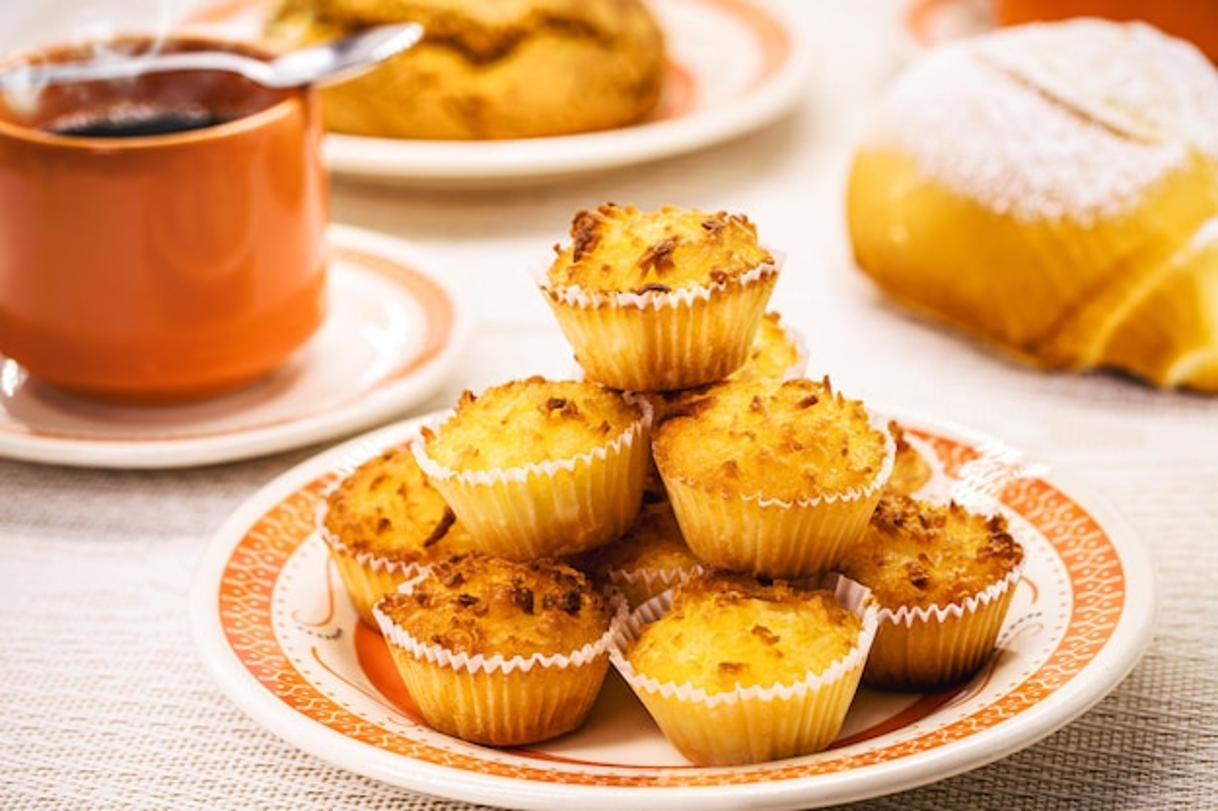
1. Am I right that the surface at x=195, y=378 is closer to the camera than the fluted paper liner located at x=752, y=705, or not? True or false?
False
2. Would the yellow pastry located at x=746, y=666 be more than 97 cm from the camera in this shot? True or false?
False
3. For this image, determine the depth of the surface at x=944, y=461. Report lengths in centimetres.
Approximately 58.6 cm
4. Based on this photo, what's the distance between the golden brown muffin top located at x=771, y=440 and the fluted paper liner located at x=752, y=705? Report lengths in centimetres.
Approximately 5.9 cm
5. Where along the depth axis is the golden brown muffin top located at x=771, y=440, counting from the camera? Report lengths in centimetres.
Approximately 50.3 cm
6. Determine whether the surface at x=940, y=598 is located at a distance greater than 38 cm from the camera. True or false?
True
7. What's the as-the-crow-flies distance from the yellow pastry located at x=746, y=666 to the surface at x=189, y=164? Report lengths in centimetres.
Approximately 23.8 cm
